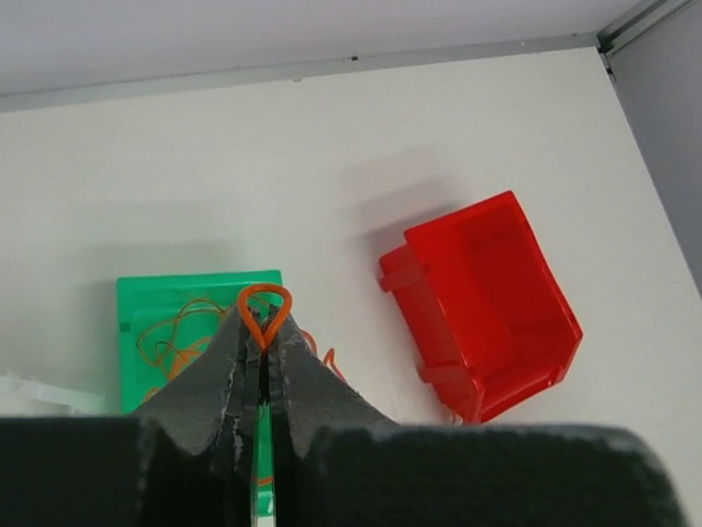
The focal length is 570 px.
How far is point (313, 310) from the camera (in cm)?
50.7
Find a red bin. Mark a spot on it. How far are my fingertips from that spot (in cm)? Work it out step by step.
Where the fingertips would meet: pixel (266, 320), depth: about 14.9 cm
Red bin: pixel (469, 283), depth: about 55.2 cm
Forward = object depth - fingertip depth = 55.2 - 14.9 = 40.3 cm
Right of the fingertips: about 19.4 cm
Down from the fingertips: about 1.3 cm
Straight-line distance = sqrt(forward^2 + right^2 + down^2) = sqrt(40.3^2 + 19.4^2 + 1.3^2) = 44.7 cm
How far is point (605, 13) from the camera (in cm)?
66.5
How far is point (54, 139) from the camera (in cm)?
48.7
